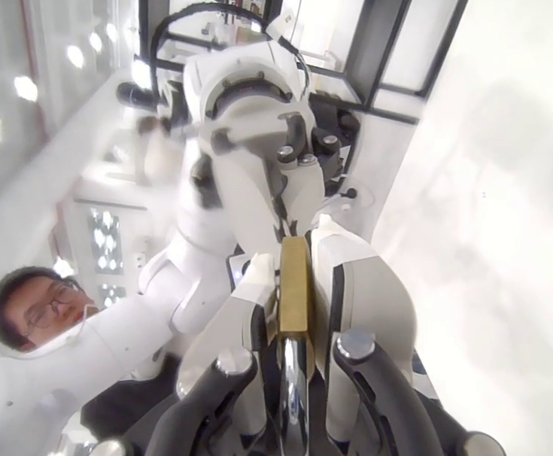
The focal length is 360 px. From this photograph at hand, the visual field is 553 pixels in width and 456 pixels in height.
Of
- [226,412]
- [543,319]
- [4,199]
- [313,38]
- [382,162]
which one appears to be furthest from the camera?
[4,199]

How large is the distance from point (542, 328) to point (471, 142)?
0.193m

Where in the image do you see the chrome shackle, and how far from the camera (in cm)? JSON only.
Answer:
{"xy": [291, 396], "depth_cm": 9.3}

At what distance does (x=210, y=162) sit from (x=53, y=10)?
544.9cm

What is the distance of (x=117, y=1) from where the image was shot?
4.945 meters

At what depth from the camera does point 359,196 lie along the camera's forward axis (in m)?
2.191

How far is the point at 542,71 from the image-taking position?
0.274 metres

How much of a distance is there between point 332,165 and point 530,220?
0.178 metres

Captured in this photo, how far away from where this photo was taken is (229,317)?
98mm

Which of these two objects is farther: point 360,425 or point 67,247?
point 67,247

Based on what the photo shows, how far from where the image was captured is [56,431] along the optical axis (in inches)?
16.55

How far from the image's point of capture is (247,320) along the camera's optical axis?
0.315 ft

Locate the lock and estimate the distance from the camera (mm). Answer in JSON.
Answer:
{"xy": [291, 309], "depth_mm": 96}

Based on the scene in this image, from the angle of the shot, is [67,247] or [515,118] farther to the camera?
[67,247]

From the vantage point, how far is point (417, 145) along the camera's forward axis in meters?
0.454

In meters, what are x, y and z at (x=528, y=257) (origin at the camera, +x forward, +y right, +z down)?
(0.261, 0.196, 0.022)

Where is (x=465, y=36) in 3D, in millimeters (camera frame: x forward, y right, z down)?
(387, 203, -207)

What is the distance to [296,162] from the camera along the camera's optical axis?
0.614 ft

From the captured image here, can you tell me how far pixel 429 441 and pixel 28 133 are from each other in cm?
547.7
